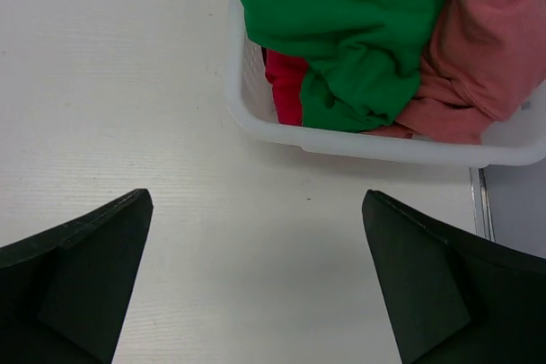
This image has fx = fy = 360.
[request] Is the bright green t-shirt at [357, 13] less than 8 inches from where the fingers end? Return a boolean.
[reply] true
